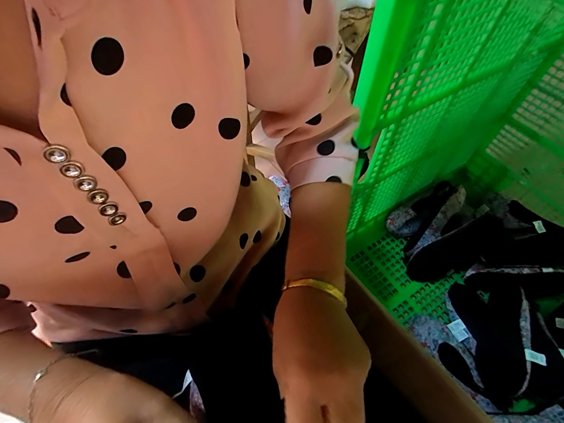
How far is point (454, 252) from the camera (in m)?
0.700
